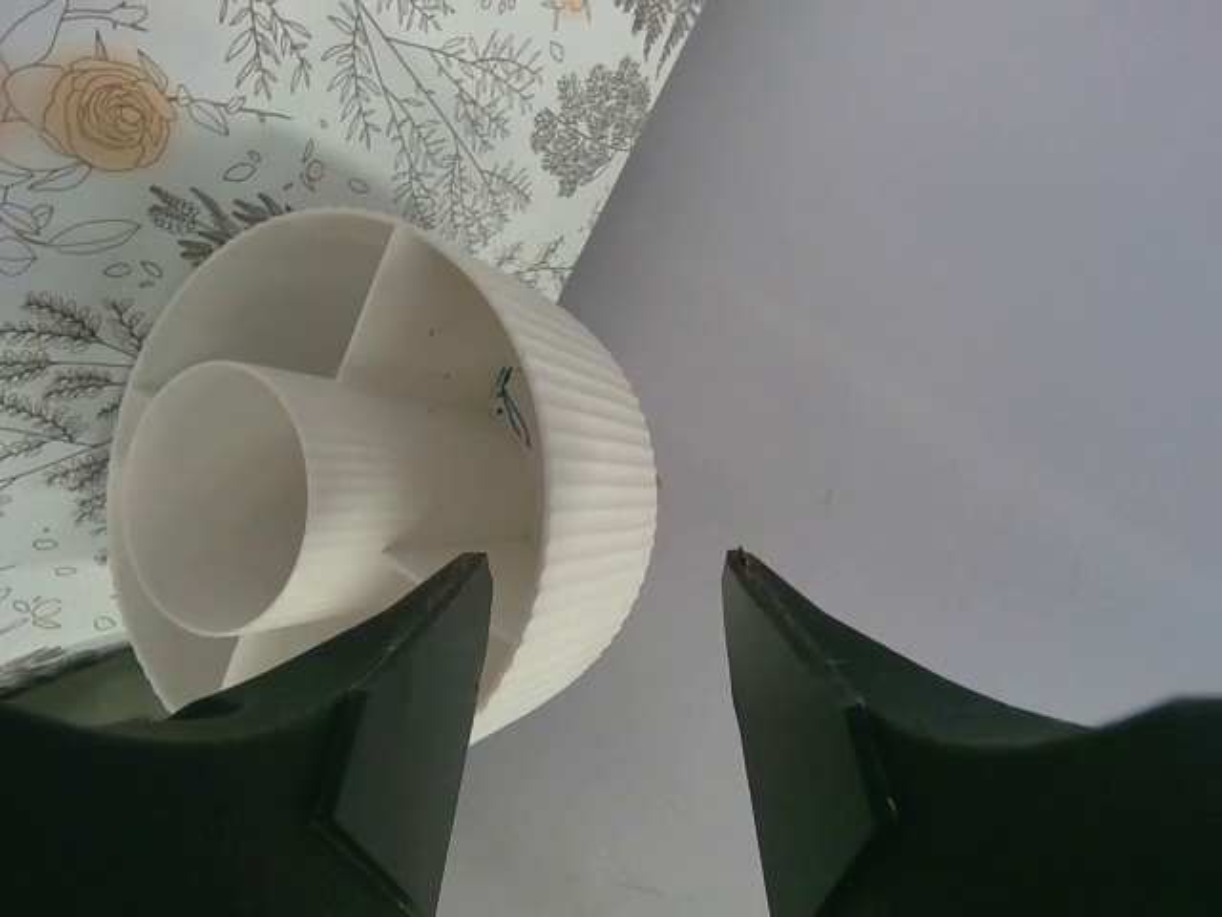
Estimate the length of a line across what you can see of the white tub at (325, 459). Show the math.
Real size ≈ 16.2 cm
Edge pixels: (114, 442), (656, 504)
Apparent size = √((656 − 114)² + (504 − 442)²) = 546 px
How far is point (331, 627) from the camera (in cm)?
19.9
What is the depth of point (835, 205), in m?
0.333
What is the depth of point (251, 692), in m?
0.078
